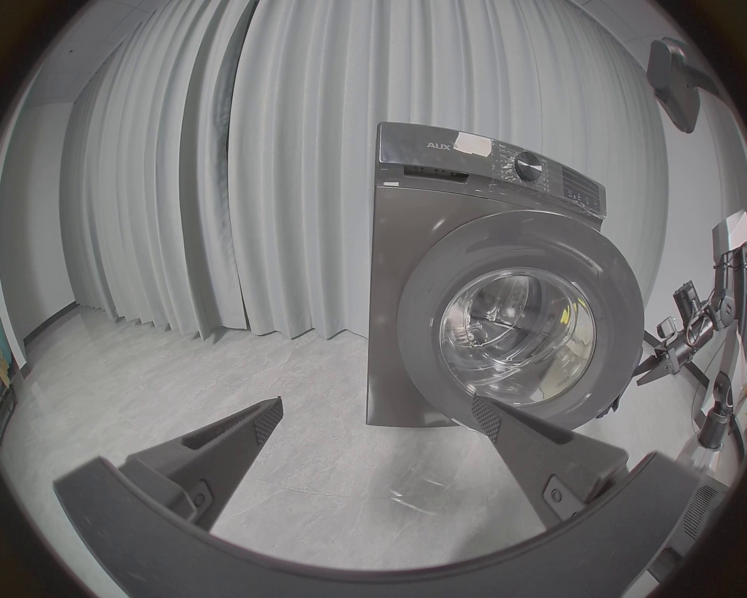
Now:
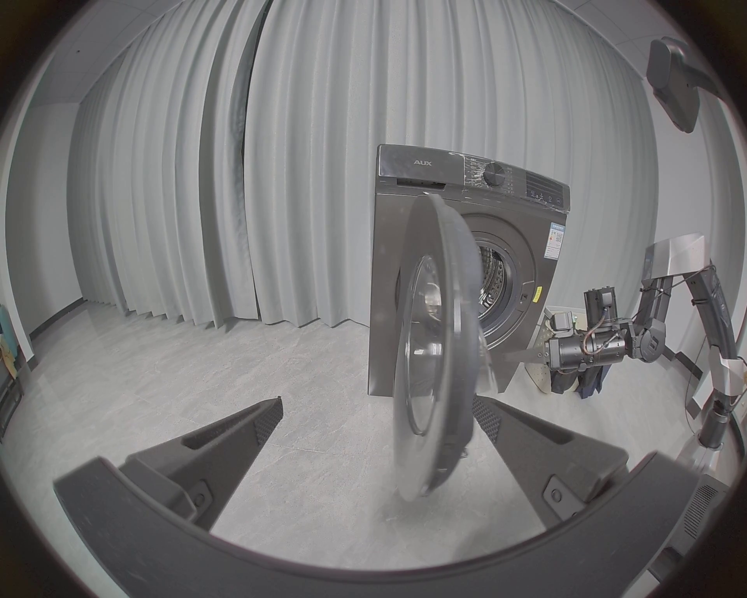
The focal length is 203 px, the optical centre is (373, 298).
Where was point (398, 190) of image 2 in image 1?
[405, 182]
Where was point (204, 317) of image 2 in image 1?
[190, 327]
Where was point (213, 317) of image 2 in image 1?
[198, 327]
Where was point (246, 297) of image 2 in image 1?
[233, 305]
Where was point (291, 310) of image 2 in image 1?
[282, 320]
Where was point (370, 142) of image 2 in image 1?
[369, 135]
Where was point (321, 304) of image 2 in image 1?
[316, 313]
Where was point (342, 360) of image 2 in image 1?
[337, 380]
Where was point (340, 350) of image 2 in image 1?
[335, 368]
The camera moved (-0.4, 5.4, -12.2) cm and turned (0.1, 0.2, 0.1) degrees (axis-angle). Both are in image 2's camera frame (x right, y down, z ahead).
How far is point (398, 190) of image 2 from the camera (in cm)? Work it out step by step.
Match in image 1: (405, 182)
Lens distortion: too large to triangulate
Depth ~ 45.4 cm
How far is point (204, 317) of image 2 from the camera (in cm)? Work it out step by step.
Match in image 1: (190, 327)
Lens distortion: too large to triangulate
Depth ~ 100.2 cm
